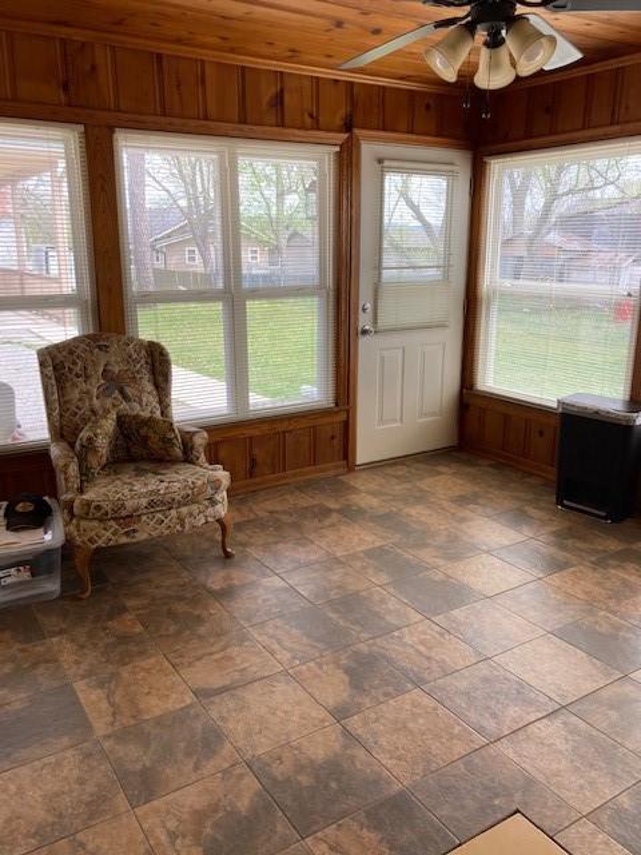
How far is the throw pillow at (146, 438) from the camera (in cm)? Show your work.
Edge pixels: (119, 434), (181, 440)
Real size ≈ 30.2 cm
Size in pixels = √((181 − 119)² + (440 − 434)²) = 62 px
Focal length ≈ 700 px
Depth = focal length × real size ÷ size in pixels = 700 × 30.2 ÷ 62 = 341.0 cm
